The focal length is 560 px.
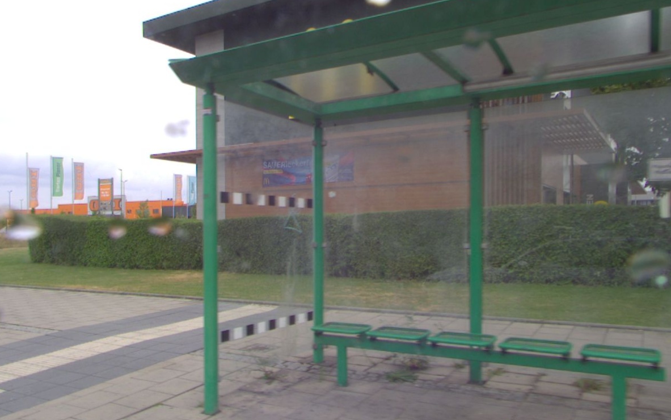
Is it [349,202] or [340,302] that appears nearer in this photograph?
[340,302]

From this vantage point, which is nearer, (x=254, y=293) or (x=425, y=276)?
(x=254, y=293)

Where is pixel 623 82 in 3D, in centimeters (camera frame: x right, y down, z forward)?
(205, -87, 411)

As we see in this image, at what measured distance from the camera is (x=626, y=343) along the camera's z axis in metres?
5.83

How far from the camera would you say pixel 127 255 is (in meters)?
16.1

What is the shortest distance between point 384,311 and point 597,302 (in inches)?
122

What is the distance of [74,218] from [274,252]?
8634 millimetres

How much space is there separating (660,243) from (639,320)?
3351 mm

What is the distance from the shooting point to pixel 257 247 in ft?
44.5

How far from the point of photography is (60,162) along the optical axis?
212 feet

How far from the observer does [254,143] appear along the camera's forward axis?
66.1ft

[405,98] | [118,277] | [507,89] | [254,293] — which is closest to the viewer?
[507,89]

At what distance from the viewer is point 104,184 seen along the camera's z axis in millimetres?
65358

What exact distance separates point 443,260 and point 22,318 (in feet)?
24.7

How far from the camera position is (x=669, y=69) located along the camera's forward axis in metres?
3.82

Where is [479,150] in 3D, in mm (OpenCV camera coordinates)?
(1138, -449, 4522)

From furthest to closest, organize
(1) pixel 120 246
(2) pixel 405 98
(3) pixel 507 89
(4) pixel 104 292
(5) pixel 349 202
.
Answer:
(5) pixel 349 202 > (1) pixel 120 246 > (4) pixel 104 292 > (2) pixel 405 98 > (3) pixel 507 89

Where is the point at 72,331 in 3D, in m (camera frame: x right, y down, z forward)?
(-3.32, 1.48, 6.83)

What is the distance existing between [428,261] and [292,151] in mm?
10284

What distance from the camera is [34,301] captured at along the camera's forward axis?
9.75 metres

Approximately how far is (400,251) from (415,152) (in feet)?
23.1

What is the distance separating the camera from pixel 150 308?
8.75m

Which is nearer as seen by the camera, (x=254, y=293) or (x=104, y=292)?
(x=254, y=293)
